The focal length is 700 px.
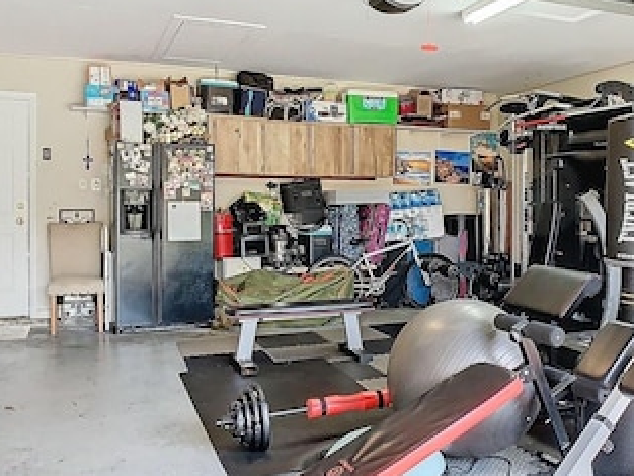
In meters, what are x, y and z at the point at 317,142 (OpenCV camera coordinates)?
(0.03, -1.10, 8.16)

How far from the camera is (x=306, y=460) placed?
350 centimetres

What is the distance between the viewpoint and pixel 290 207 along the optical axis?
7.94 m

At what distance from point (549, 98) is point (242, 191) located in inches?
143

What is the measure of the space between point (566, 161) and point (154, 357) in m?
4.35

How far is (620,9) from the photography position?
12.7 ft

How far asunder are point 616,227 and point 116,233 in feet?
18.2

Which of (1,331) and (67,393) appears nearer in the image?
(67,393)

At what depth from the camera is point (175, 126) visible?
7529mm

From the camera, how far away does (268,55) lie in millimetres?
7253

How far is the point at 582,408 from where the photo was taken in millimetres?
3171

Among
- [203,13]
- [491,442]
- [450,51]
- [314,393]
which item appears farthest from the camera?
[450,51]

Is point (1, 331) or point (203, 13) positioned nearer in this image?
point (203, 13)

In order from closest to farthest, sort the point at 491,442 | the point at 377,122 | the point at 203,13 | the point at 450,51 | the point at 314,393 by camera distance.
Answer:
the point at 491,442 → the point at 314,393 → the point at 203,13 → the point at 450,51 → the point at 377,122

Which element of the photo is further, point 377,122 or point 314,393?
point 377,122

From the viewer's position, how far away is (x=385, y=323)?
745 centimetres

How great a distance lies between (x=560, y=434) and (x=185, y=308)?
17.0 feet

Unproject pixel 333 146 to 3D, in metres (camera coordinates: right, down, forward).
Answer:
(0.21, -1.07, 8.20)

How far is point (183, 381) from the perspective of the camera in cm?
517

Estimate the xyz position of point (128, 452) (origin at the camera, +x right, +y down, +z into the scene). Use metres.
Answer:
(-0.94, 1.10, 3.76)

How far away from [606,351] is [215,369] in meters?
3.80

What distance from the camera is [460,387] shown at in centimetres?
258

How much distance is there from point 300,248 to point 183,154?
1632 millimetres
